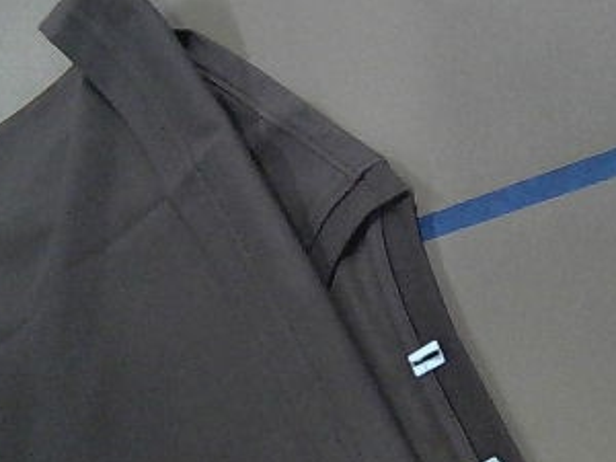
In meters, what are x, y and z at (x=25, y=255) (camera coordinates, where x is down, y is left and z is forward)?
(0.013, 0.135, 0.481)

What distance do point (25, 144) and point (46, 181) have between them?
2.7cm

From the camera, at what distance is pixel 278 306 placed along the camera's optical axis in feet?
1.28

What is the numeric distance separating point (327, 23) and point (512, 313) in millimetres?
151

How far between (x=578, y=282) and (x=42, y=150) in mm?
285

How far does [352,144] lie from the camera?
383mm

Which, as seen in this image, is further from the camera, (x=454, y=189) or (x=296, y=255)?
(x=296, y=255)

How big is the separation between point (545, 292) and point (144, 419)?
0.616 feet

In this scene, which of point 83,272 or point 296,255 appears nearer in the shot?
point 296,255

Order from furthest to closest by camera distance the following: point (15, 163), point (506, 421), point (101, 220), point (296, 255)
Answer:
point (15, 163)
point (101, 220)
point (296, 255)
point (506, 421)

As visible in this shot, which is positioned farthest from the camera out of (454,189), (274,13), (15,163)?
(15,163)

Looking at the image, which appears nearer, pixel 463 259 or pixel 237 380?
pixel 463 259

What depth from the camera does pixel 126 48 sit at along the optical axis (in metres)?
0.46

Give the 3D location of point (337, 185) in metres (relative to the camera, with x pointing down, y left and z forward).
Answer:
(-0.018, -0.012, 0.383)

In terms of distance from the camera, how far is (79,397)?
0.44m

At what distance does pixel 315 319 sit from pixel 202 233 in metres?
0.07

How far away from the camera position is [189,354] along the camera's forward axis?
41.1 cm

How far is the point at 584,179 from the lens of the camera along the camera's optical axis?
0.33 meters

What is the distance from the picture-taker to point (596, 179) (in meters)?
0.32

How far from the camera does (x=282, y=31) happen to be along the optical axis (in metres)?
0.42

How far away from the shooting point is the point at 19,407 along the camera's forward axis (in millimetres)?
462

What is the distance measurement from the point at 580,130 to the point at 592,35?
0.04 meters

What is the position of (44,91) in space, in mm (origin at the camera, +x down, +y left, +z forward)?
(-68, 129, 498)
